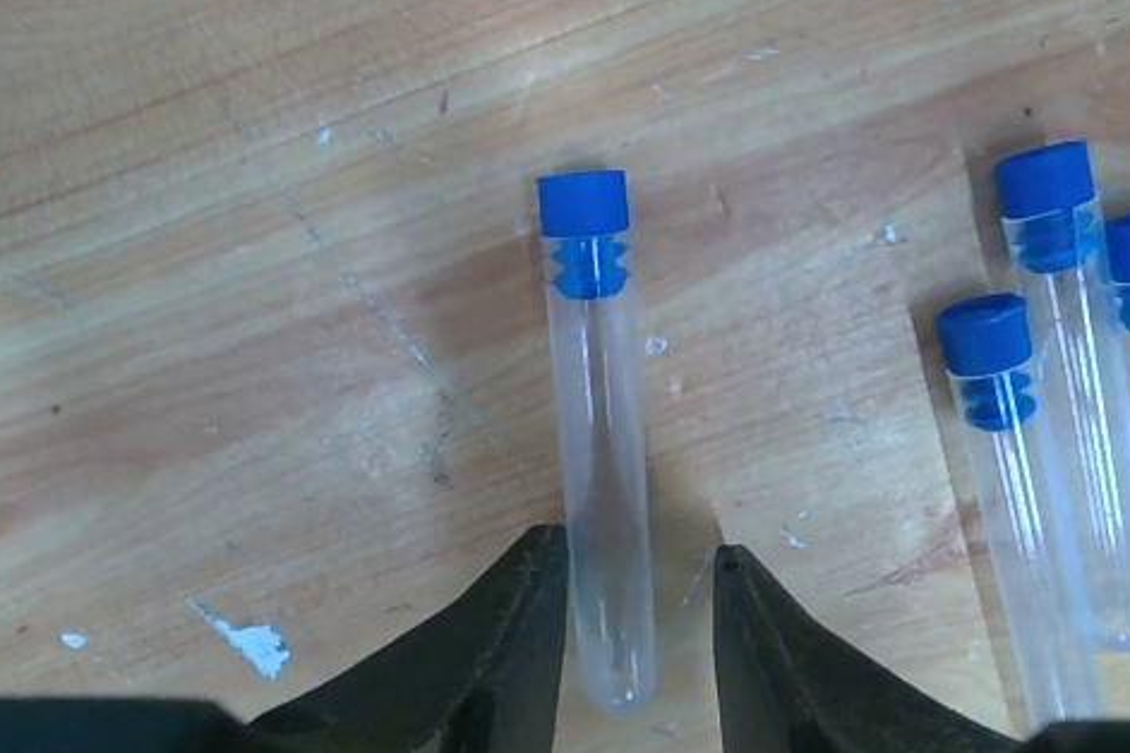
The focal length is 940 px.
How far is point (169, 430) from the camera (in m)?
0.142
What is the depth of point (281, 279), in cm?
13.7
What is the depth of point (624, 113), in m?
0.136
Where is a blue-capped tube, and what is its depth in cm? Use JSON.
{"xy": [600, 435], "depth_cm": 14.7}
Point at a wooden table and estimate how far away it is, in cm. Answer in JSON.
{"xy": [149, 149], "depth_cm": 13.1}
